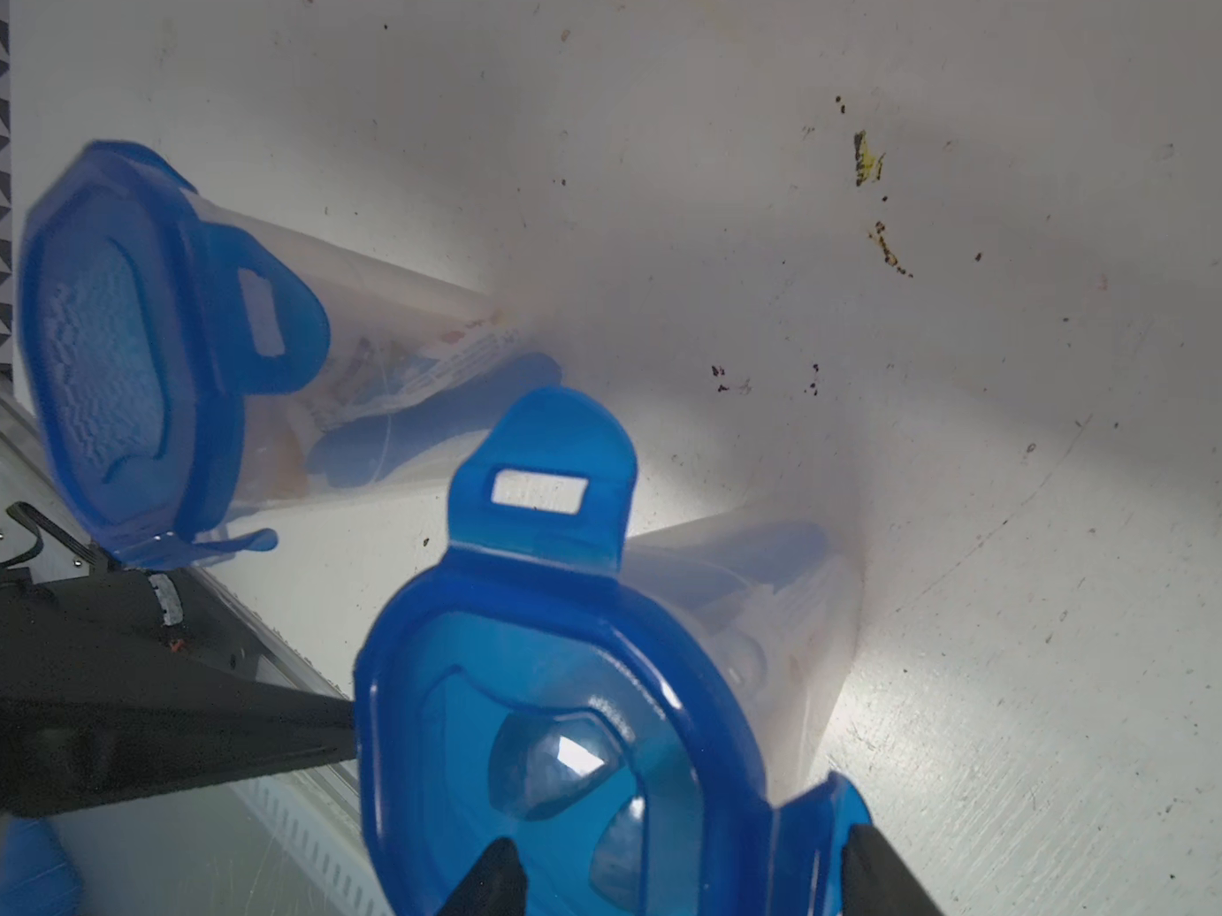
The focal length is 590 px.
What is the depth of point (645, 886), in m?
0.092
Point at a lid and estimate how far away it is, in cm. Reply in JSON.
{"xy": [151, 324], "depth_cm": 12.9}
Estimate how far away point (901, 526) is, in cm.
20.0
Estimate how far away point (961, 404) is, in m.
0.188
